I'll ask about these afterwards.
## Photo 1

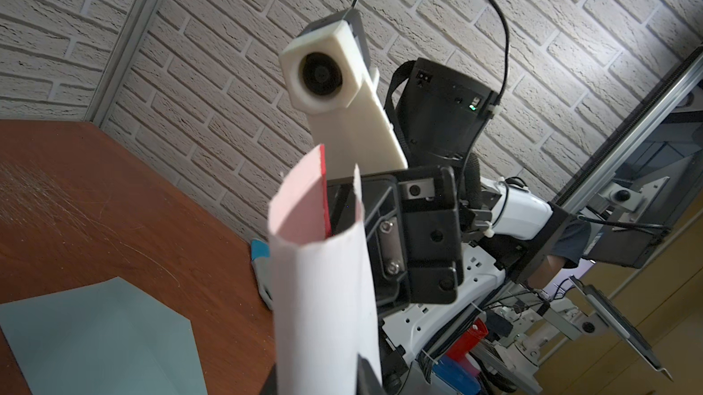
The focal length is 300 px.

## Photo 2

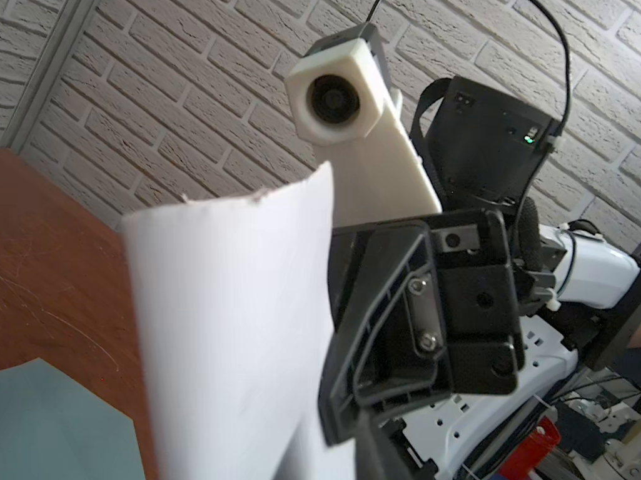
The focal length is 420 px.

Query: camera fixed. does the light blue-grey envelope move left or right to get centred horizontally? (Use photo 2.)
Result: right
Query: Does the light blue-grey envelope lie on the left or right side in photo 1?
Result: left
